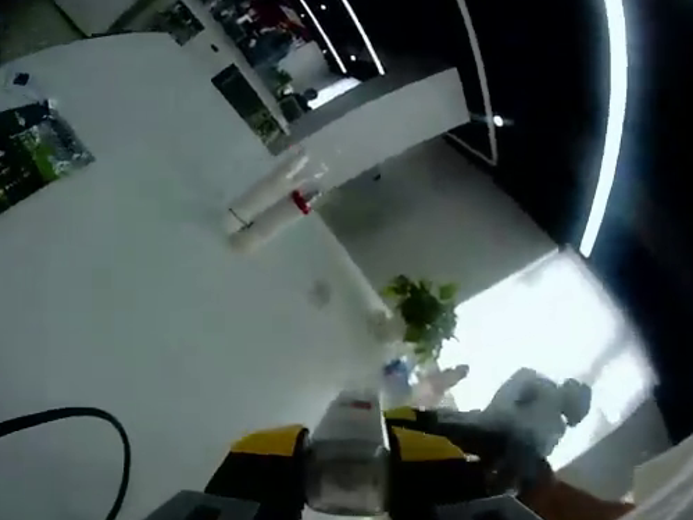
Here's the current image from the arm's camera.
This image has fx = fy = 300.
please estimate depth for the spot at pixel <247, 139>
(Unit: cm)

86.8 cm

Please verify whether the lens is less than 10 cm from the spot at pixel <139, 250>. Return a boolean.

false

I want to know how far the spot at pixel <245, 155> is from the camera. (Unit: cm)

74.5 cm

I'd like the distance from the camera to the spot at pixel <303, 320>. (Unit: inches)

21.3 in

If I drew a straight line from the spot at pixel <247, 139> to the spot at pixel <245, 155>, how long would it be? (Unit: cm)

16.6 cm

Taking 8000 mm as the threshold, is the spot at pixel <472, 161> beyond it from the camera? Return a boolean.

false

